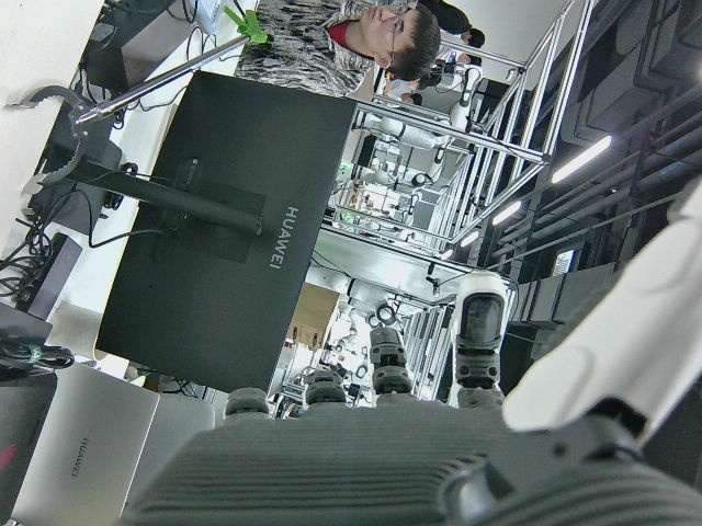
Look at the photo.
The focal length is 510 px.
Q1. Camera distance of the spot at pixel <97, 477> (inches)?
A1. About 36.3 inches from the camera.

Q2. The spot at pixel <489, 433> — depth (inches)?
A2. The camera is 3.9 inches from the spot at pixel <489, 433>.

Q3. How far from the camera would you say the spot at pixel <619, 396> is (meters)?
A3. Its depth is about 0.085 meters.

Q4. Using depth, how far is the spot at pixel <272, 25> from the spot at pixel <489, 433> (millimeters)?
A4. Close to 1577 millimeters.

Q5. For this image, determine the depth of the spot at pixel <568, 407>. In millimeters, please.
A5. The spot at pixel <568, 407> sits about 87 millimeters away.

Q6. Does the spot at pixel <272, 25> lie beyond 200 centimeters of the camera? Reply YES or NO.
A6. NO

